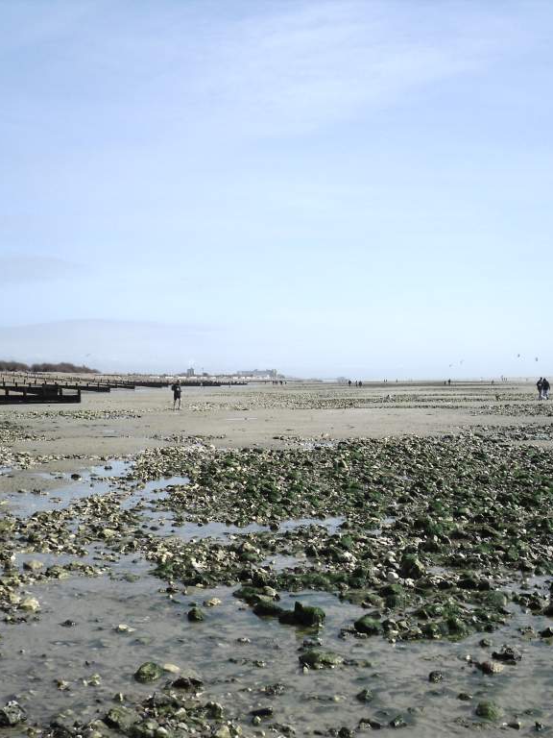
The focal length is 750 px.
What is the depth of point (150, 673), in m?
8.477
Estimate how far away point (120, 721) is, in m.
7.400
